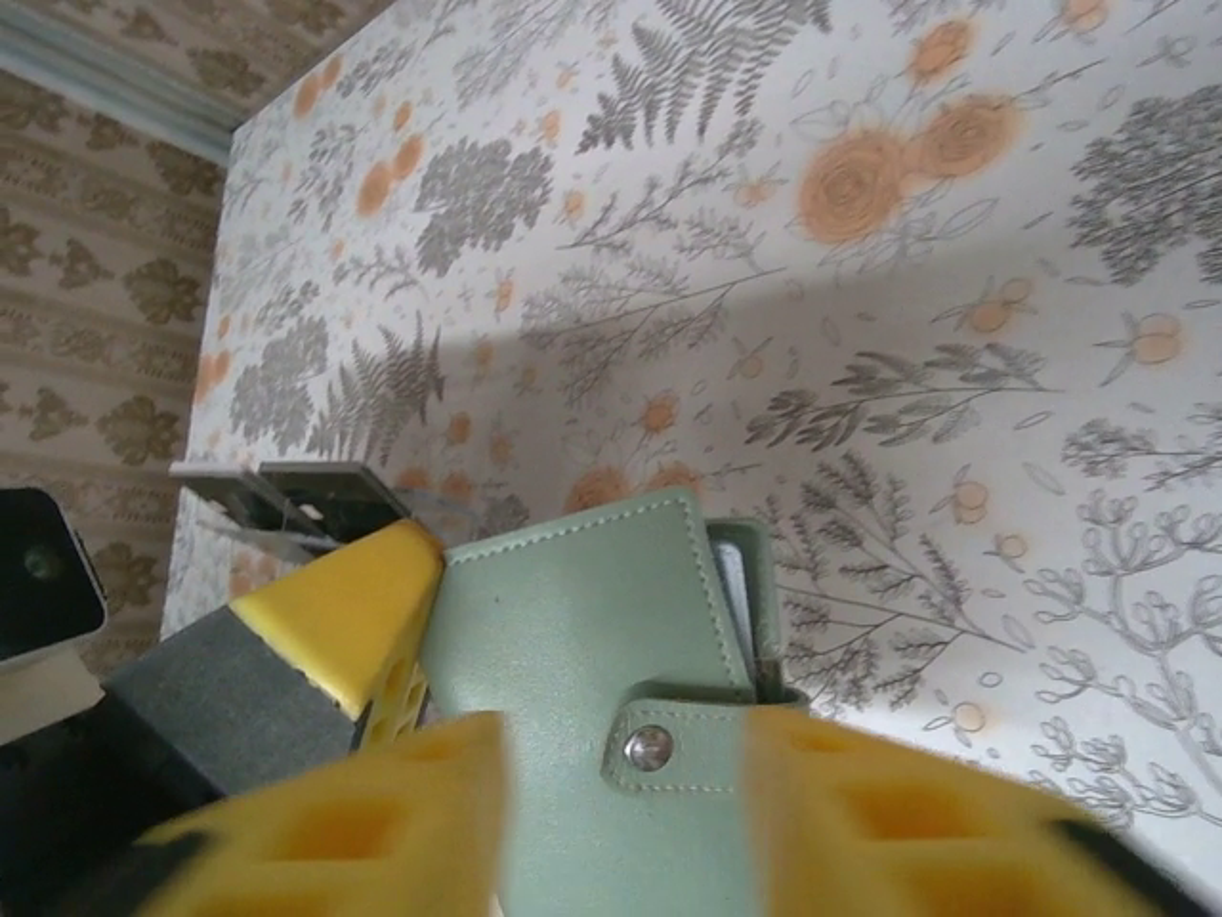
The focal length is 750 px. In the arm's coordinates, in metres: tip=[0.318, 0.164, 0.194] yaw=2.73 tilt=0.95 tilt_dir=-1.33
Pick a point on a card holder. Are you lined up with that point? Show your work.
Card holder: at (573, 650)
Going straight down, the gripper lands at: (1006, 688)
Offset right in the image ≈ -0.053 m
Offset up in the image ≈ 0.013 m
Image right, in the arm's axes = (cos(yaw), sin(yaw)) = (cos(2.73), sin(2.73)) = (-0.916, 0.400)
Image up, in the arm's axes = (-sin(yaw), cos(yaw)) = (-0.400, -0.916)
Move = offset right × image right + offset up × image up = -0.053 × (-0.916, 0.400) + 0.013 × (-0.400, -0.916) = (0.043, -0.033) m
Target = tip + move = (0.318, 0.164) + (0.043, -0.033) = (0.361, 0.131) m
Distance to move = √(0.043² + (-0.033)²) = 0.054 m
Lined up (within 0.02 m)? 0.054 ≥ 0.02, so no
